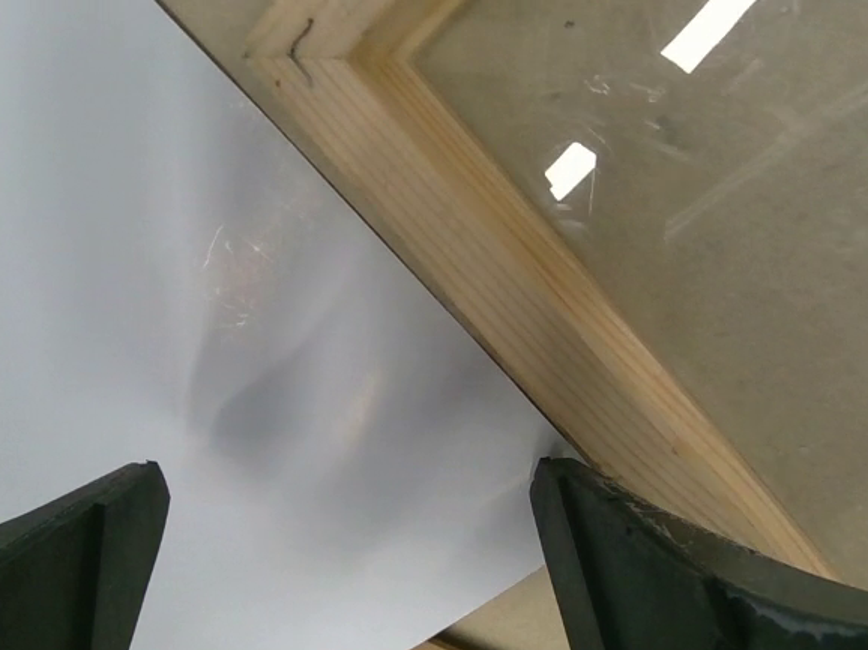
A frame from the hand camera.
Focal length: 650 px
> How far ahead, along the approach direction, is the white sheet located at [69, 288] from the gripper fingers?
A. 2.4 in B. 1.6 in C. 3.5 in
B
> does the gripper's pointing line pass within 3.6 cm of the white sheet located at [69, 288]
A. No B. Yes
A
